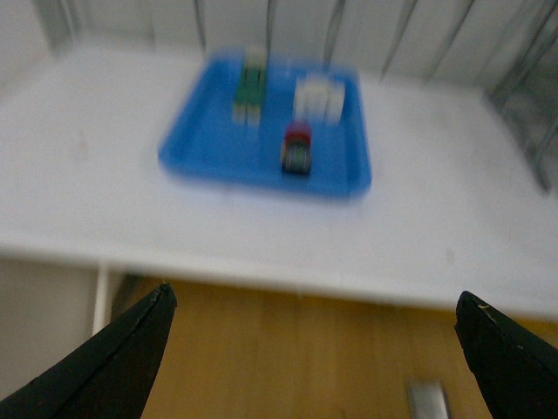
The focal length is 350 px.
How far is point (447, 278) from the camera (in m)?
0.379
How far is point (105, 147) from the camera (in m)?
0.471
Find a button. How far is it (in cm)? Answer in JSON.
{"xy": [296, 152], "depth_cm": 43.8}
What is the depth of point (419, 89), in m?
0.675
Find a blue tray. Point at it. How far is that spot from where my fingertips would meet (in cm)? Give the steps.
Where the fingertips would meet: pixel (309, 288), depth ≈ 10.2 cm
Blue tray: pixel (208, 147), depth ≈ 48.6 cm
Forward = object depth − fingertip depth = 48.6 − 10.2 = 38.4 cm
Right of the fingertips ≈ -10.6 cm
Down from the fingertips ≈ -11.4 cm
Total distance = √(forward² + right² + down²) = √(38.4² + (-10.6)² + (-11.4)²) = 41.4 cm
